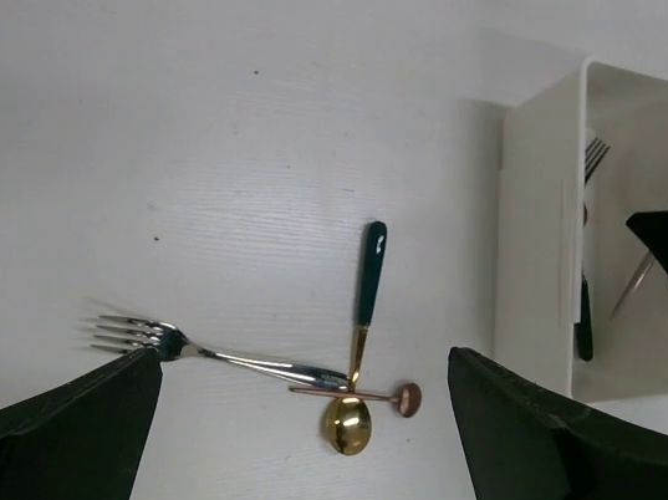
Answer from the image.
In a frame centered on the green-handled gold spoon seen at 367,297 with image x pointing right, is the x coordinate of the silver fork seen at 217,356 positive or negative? negative
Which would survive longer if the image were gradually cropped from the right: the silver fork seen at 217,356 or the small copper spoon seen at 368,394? the silver fork
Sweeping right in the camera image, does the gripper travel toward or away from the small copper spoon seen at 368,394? toward
